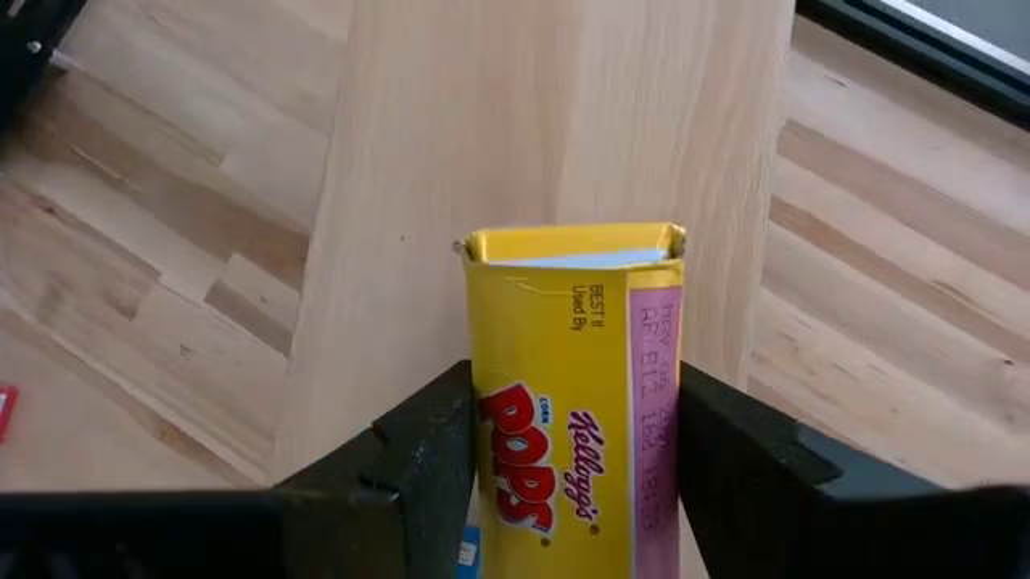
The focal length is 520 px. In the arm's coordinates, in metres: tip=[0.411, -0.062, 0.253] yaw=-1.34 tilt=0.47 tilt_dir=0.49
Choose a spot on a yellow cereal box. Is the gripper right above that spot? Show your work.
Yellow cereal box: pixel (564, 370)
Going straight down, the gripper lands at: (577, 378)
Gap right in the picture: about -0.001 m
Gap up in the picture: about 0.003 m
Picture right, in the arm's axes = (cos(yaw), sin(yaw)) = (cos(-1.34), sin(-1.34)) = (0.229, -0.973)
Picture up, in the arm's axes = (-sin(yaw), cos(yaw)) = (0.973, 0.229)
Move = gap right * picture right + gap up * picture up = -0.001 * (0.229, -0.973) + 0.003 * (0.973, 0.229) = (0.003, 0.002) m
Target = tip + move = (0.411, -0.062) + (0.003, 0.002) = (0.414, -0.060) m
Length of the move = sqrt(0.003^2 + 0.002^2) = 0.004 m
Lined up (within 0.02 m)? 0.004 < 0.02, so yes
